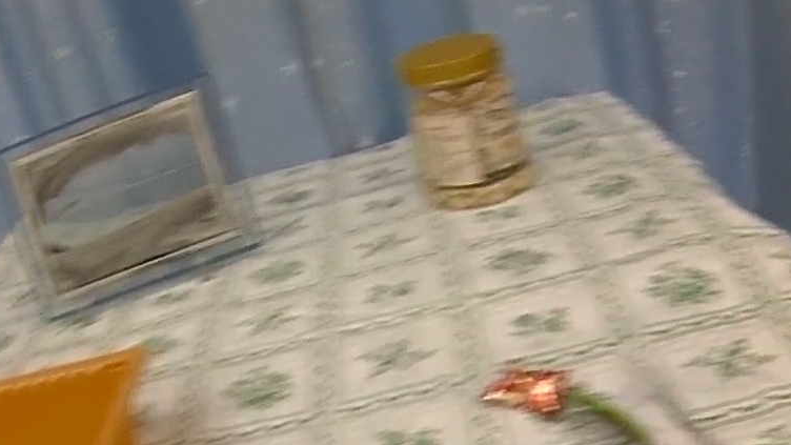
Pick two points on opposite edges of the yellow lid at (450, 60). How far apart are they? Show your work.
Physical size: about 8.8 cm
Edges: (401, 73), (499, 49)
Size in the image = sqrt((499 - 401)^2 + (73 - 49)^2) = 101 px
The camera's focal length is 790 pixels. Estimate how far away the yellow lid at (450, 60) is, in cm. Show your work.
Distance = focal length * physical size / size in the image = 790 * 8.8 / 101 = 68.8 cm
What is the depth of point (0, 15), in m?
0.836
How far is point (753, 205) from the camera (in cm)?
107.2
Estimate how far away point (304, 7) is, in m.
0.852
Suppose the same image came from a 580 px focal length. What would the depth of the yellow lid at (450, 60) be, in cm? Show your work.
Distance = focal length * physical size / size in the image = 580 * 8.8 / 101 = 50.5 cm
